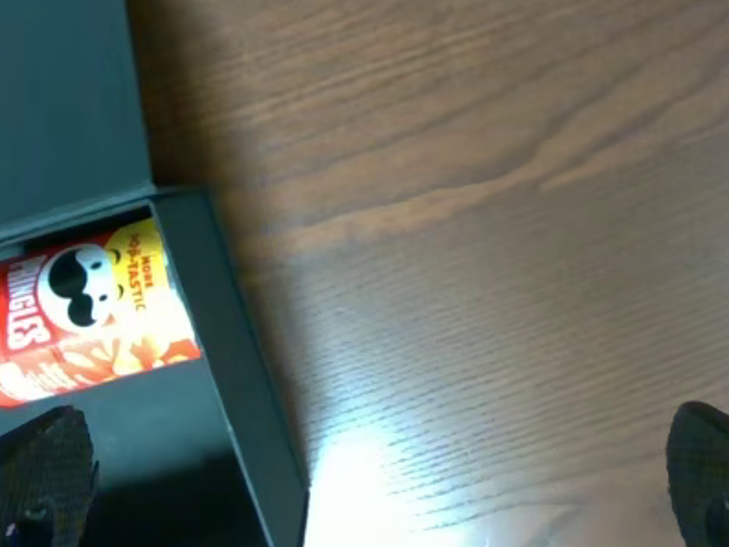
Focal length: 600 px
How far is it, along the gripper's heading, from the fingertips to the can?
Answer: 134 mm
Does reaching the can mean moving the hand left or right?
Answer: Left
